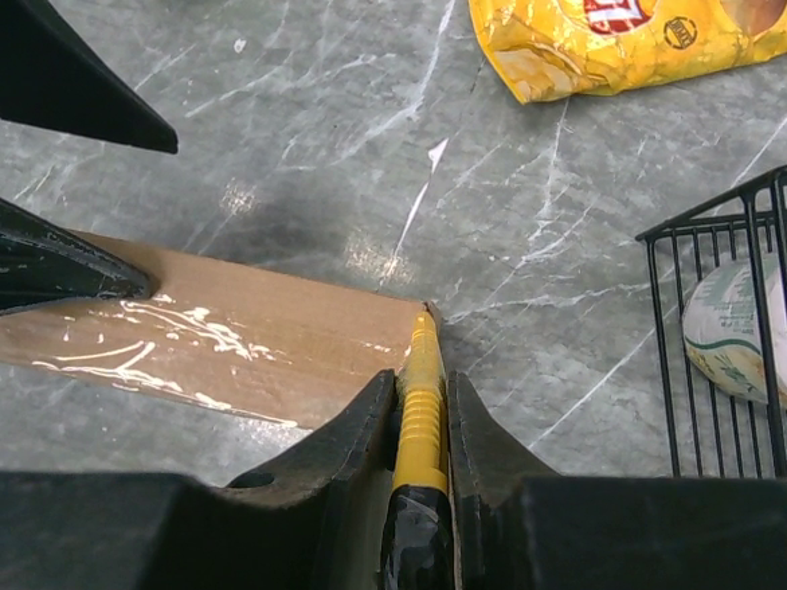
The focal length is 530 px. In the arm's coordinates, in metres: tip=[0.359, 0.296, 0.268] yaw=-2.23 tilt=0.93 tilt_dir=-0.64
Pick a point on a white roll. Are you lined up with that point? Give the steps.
White roll: at (720, 316)
Spot straight below the gripper: (420, 385)
Error right in the image ≈ 0.174 m
Error up in the image ≈ 0.031 m
Image right, in the arm's axes = (cos(yaw), sin(yaw)) = (cos(-2.23), sin(-2.23)) = (-0.612, -0.790)
Image up, in the arm's axes = (-sin(yaw), cos(yaw)) = (0.790, -0.612)
Move = error right × image right + error up × image up = 0.174 × (-0.612, -0.790) + 0.031 × (0.790, -0.612) = (-0.082, -0.156) m
Goal = tip + move = (0.359, 0.296) + (-0.082, -0.156) = (0.277, 0.140) m
Distance to move = √((-0.082)² + (-0.156)²) = 0.176 m
Lined up (within 0.02 m)? 0.176 ≥ 0.02, so no
